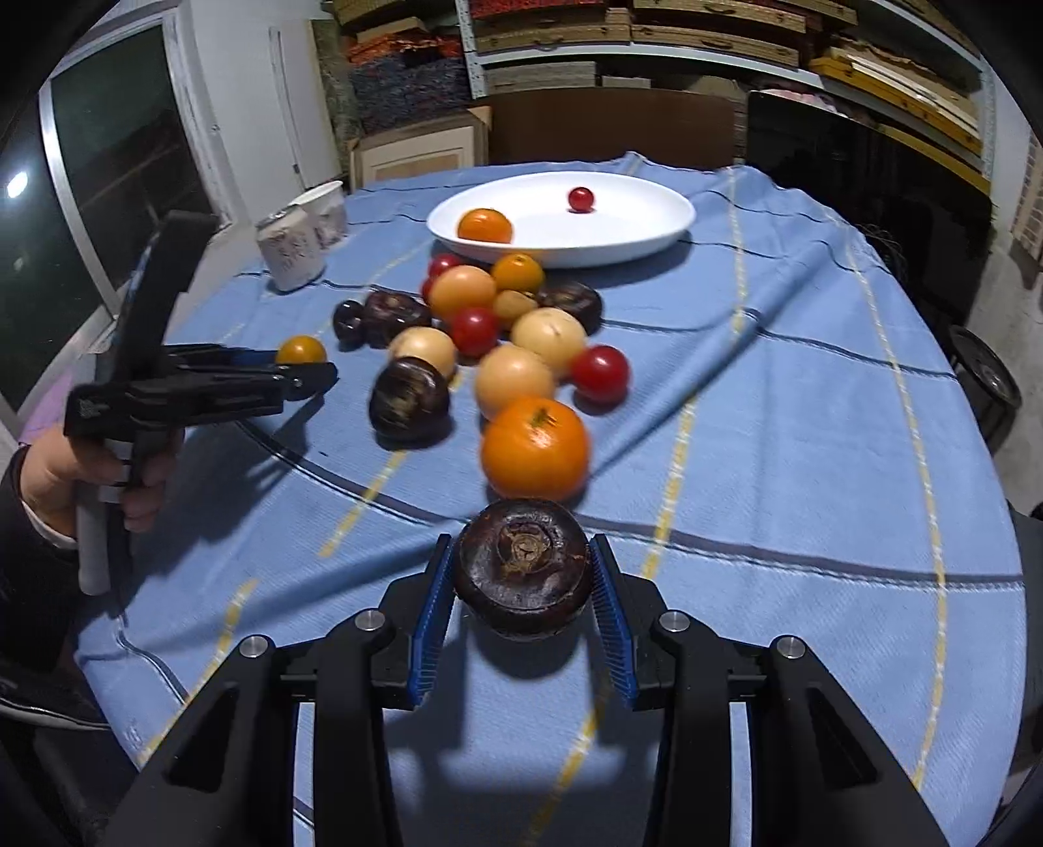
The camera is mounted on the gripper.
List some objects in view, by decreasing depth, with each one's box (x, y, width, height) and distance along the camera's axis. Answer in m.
- wooden picture frame: [350, 111, 138, 81], 1.116 m
- white paper cup: [291, 180, 56, 70], 0.377 m
- red cherry tomato: [568, 187, 27, 26], 0.363 m
- white oval plate: [427, 171, 268, 97], 0.359 m
- white paper cup: [256, 206, 69, 86], 0.330 m
- red cherry tomato: [428, 253, 35, 27], 0.284 m
- red cherry tomato: [450, 307, 50, 51], 0.230 m
- red cherry tomato: [571, 345, 59, 60], 0.191 m

